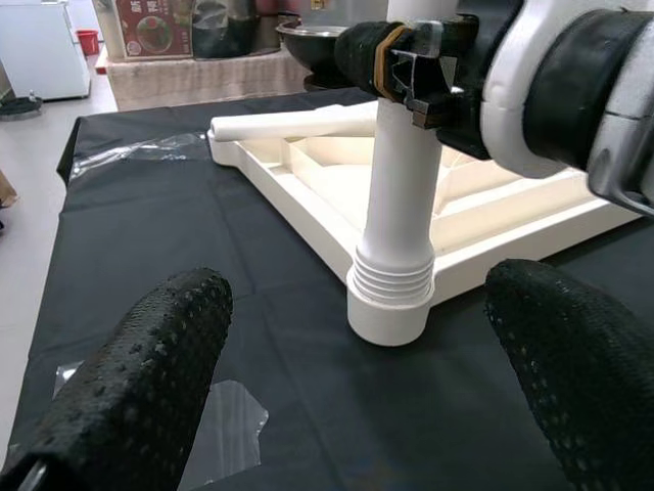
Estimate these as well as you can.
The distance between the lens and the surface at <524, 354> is 84 mm.
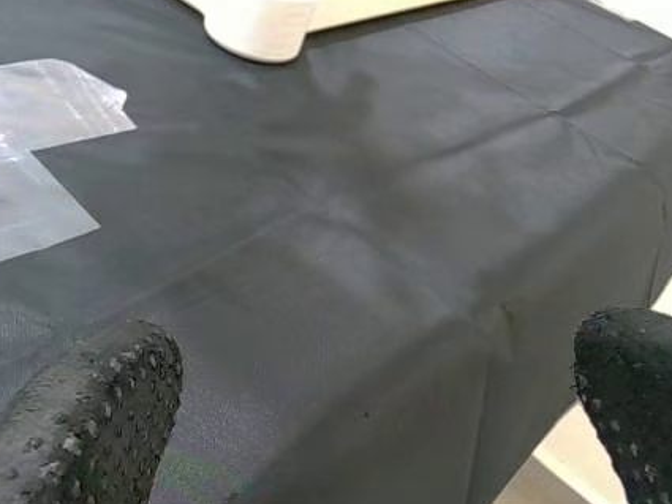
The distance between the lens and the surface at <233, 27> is 299 mm.
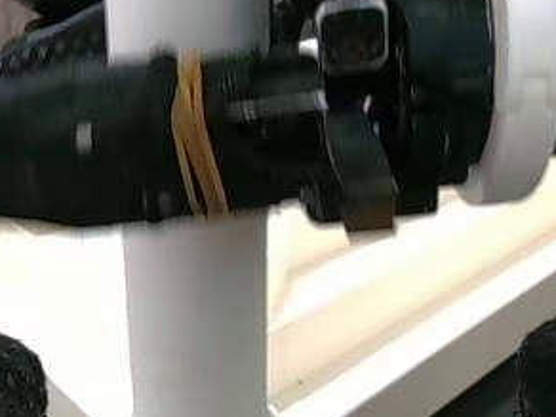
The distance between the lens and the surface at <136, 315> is 181 mm.
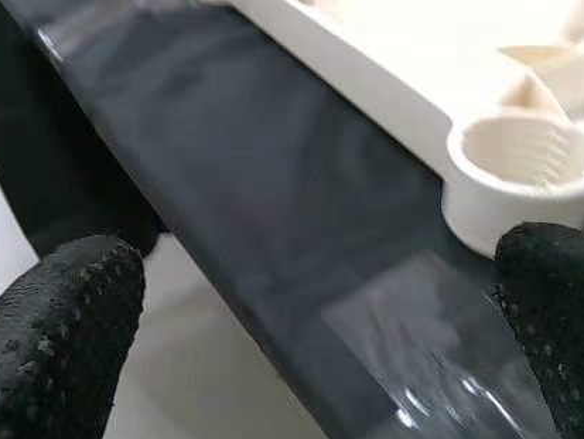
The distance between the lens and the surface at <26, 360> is 64 mm.
